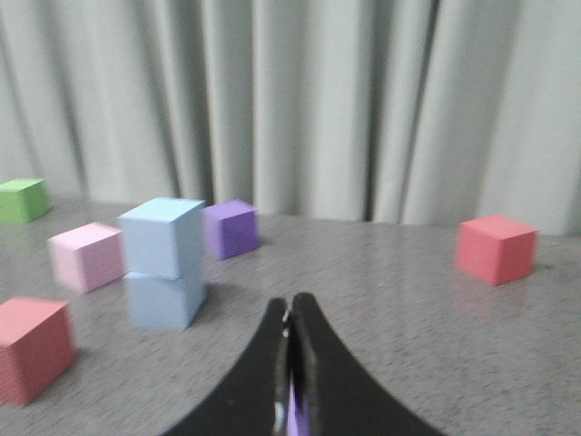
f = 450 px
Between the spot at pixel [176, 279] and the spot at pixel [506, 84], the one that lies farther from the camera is the spot at pixel [506, 84].
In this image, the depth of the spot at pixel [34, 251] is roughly sixty-seven centimetres.
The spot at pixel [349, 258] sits sixty-one centimetres from the camera.
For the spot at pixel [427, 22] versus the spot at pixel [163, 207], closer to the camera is the spot at pixel [163, 207].
